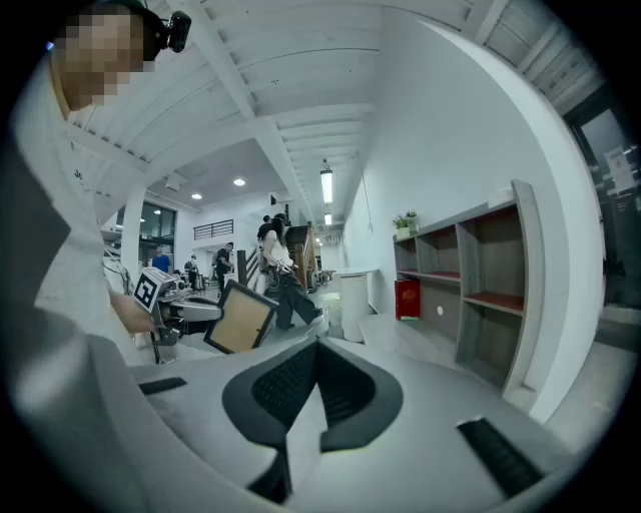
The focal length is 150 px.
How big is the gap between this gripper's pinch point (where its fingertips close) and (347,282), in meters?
1.358

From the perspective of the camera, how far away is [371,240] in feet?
6.656

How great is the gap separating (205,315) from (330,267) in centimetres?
415.1

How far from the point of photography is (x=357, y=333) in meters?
1.353

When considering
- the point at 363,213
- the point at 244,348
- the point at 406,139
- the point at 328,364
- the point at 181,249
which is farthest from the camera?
the point at 181,249

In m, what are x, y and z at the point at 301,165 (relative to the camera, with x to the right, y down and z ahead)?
(-0.332, -1.523, 2.393)

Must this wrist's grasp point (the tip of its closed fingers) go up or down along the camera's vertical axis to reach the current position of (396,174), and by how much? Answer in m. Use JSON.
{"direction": "up", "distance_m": 0.698}

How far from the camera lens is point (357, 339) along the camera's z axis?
1346 millimetres

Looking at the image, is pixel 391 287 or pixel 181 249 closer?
pixel 391 287

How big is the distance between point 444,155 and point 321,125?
1.667 m

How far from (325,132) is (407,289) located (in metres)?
2.080

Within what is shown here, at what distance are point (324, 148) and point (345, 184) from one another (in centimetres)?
119.9

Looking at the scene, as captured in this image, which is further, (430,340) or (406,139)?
(406,139)

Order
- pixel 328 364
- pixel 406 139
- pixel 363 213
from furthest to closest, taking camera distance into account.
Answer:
pixel 363 213
pixel 406 139
pixel 328 364

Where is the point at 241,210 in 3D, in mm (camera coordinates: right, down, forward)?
(-2421, -1299, 4207)

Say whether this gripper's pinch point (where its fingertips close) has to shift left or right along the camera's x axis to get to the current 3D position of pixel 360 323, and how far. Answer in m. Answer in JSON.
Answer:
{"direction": "right", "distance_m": 0.278}

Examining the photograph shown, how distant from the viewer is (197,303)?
0.802 ft

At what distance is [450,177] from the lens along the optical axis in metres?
0.531

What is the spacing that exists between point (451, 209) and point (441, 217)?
84mm

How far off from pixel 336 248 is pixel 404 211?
11.053 ft

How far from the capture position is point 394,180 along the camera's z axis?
113.3cm

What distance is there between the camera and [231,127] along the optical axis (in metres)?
1.168

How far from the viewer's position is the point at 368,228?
6.990 ft

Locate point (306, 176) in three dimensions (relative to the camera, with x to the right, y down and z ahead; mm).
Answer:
(-275, -1494, 2746)

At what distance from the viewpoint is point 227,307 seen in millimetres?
256

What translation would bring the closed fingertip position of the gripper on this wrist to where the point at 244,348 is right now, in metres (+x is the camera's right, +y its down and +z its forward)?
(-0.145, 0.136, 0.146)
